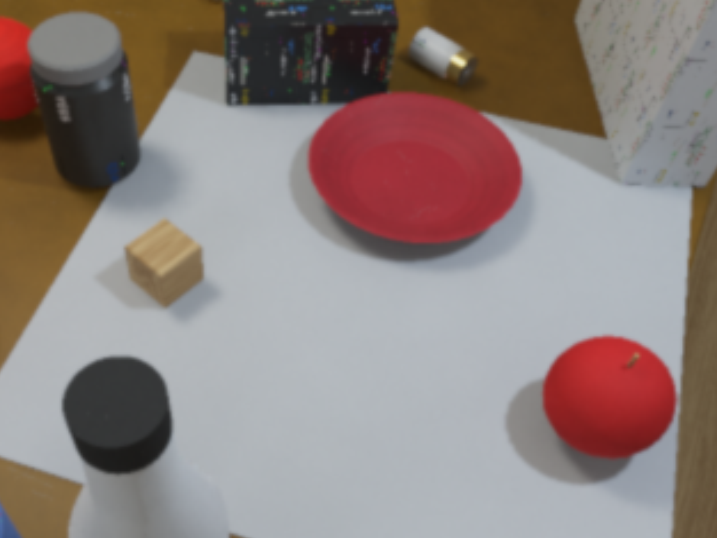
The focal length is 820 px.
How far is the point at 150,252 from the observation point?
1.658 ft

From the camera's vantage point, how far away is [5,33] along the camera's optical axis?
0.580m

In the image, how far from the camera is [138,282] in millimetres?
526

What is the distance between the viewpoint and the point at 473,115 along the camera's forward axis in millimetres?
638

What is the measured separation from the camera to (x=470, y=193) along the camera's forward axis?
23.97 inches

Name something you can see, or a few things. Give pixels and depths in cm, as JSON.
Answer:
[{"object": "bottle", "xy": [147, 527], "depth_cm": 25.4}, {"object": "plate", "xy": [415, 168], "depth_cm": 62.1}]

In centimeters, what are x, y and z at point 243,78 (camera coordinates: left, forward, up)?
(8.9, 63.4, 14.4)

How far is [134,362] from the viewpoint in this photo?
229mm

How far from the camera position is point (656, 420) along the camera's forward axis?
449 millimetres

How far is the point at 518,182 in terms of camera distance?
1.955 ft

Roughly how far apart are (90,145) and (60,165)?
1.52 inches

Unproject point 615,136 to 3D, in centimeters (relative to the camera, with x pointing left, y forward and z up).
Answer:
(-18.6, 65.2, 9.6)
